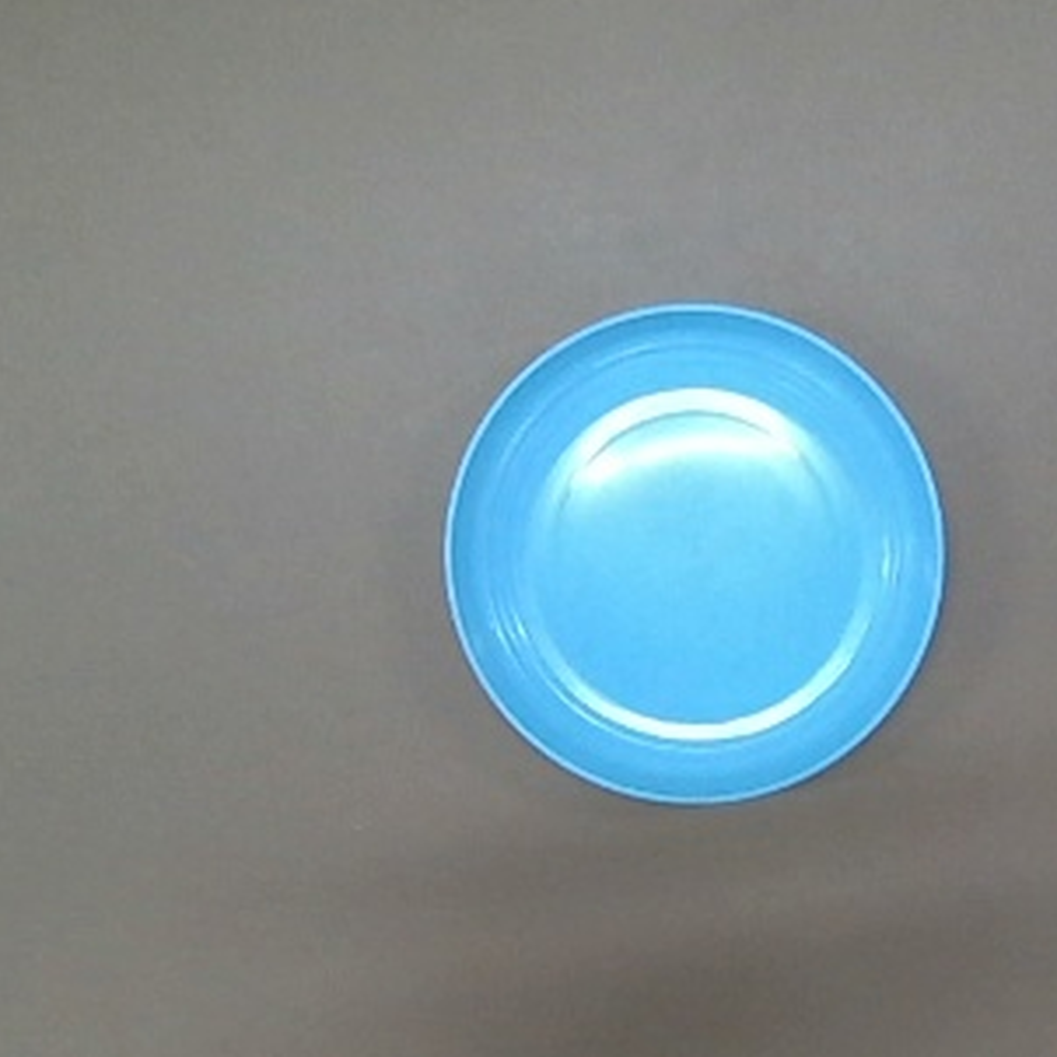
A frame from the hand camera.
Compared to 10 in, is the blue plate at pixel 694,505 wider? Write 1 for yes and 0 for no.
0
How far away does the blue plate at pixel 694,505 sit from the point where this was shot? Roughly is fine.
55 cm
